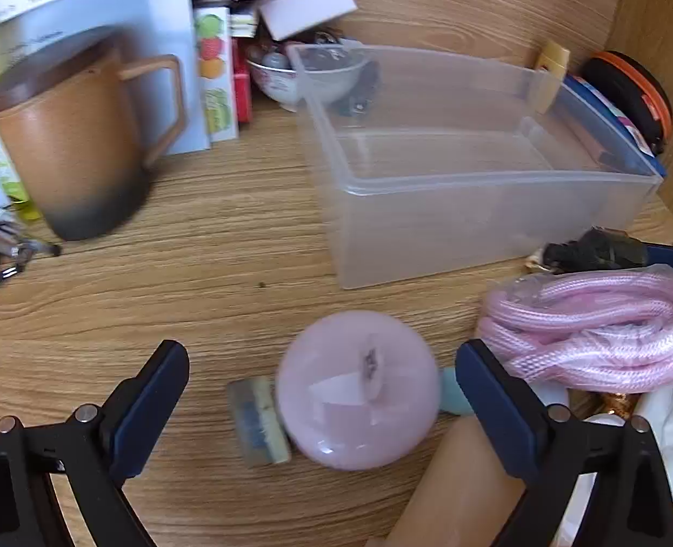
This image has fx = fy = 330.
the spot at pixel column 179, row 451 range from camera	11.5 cm
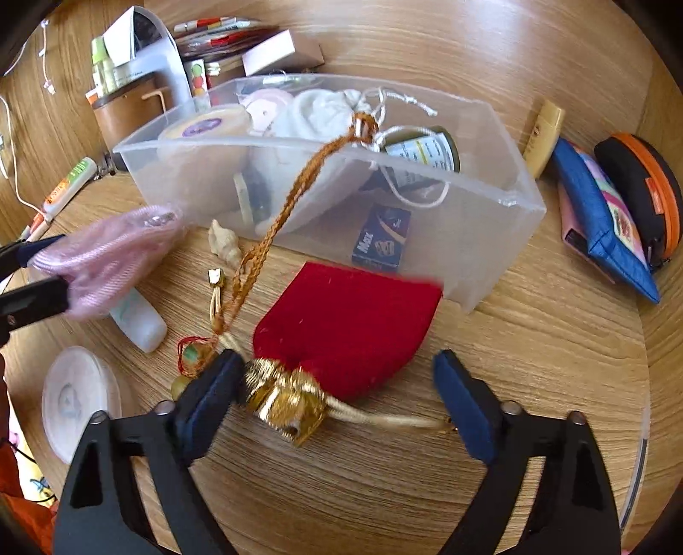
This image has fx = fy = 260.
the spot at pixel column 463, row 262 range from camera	11.2 cm
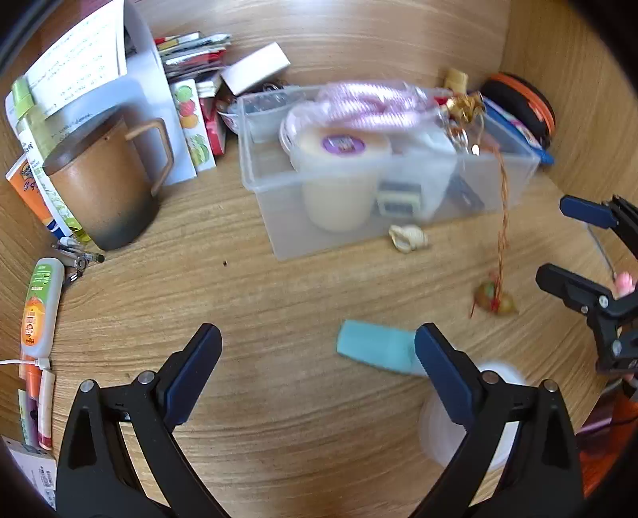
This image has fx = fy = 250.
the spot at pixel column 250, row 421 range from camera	11.1 cm
